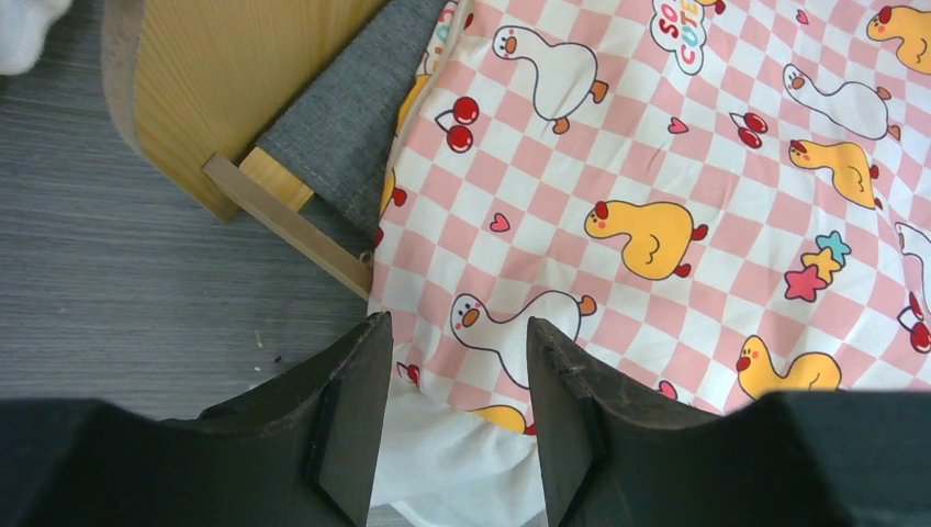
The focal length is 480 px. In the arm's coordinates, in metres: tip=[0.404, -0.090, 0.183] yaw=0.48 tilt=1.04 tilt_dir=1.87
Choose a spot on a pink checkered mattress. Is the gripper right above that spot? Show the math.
Pink checkered mattress: pixel (703, 187)
Spot straight below the gripper: (426, 325)
Error right in the image ≈ 0.119 m
Error up in the image ≈ 0.061 m
Image right, in the arm's axes = (cos(yaw), sin(yaw)) = (cos(0.48), sin(0.48)) = (0.887, 0.462)
Image up, in the arm's axes = (-sin(yaw), cos(yaw)) = (-0.462, 0.887)
Move = error right * image right + error up * image up = 0.119 * (0.887, 0.462) + 0.061 * (-0.462, 0.887) = (0.077, 0.109) m
Target = tip + move = (0.404, -0.090) + (0.077, 0.109) = (0.481, 0.019) m
Length of the move = sqrt(0.077^2 + 0.109^2) = 0.133 m
Lined up (within 0.02 m)? 0.133 >= 0.02, so no
